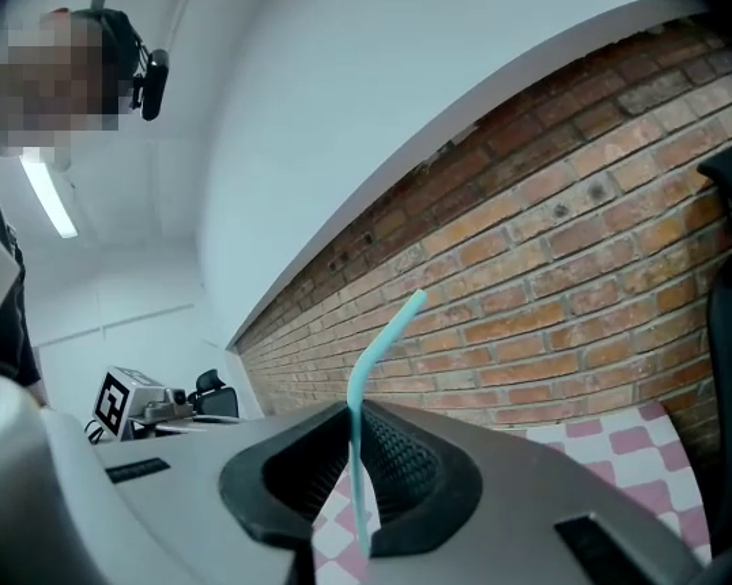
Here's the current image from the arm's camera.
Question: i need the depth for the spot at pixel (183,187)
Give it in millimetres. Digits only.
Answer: 1636

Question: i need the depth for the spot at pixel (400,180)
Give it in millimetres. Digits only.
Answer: 501

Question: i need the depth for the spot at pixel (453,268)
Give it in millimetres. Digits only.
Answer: 462

